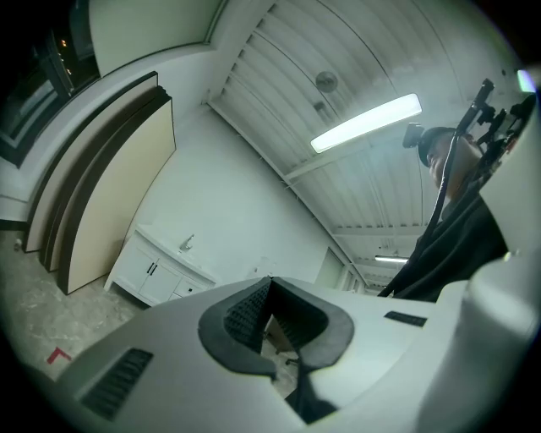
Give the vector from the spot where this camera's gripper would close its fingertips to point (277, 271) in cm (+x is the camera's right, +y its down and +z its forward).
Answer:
(12.4, 101.5, 216.5)

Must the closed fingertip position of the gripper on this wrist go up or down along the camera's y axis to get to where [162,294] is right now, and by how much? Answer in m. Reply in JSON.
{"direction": "down", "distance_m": 0.745}

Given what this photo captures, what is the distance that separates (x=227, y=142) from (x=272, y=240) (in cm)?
190.7

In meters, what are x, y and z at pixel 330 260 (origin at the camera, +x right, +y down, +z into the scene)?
(1.791, 1.338, 3.471)

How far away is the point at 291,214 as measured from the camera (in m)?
2.586

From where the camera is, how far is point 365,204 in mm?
2036

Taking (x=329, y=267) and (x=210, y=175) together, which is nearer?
(x=210, y=175)

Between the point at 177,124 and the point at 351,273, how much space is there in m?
6.493

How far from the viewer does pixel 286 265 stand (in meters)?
2.394

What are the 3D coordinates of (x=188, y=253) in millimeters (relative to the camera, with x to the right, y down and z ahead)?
(-1110, 520, 1525)

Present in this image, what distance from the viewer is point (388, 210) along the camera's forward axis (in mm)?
1810

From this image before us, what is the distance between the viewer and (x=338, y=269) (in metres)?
3.731

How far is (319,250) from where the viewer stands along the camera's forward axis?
2998 millimetres

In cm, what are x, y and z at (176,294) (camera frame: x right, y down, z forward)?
(-96.4, 81.5, 100.1)

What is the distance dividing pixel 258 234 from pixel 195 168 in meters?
1.433

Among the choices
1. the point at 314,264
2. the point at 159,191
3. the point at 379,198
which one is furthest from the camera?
the point at 314,264

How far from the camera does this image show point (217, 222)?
1.789 m

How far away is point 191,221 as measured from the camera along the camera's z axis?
159.3 centimetres

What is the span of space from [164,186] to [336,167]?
8.314 ft

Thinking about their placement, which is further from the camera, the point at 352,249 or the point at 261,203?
the point at 352,249

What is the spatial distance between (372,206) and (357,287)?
4.422 m

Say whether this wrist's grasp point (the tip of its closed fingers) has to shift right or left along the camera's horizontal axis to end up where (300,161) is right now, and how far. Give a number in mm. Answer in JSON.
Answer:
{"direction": "right", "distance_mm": 514}

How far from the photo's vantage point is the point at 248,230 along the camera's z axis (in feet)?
6.695

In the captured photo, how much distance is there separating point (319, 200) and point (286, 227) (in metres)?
0.955

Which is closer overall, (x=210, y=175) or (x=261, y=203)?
(x=210, y=175)

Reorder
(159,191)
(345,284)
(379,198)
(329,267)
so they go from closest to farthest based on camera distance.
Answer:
(159,191), (379,198), (329,267), (345,284)

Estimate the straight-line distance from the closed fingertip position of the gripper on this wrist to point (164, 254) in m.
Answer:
1.402
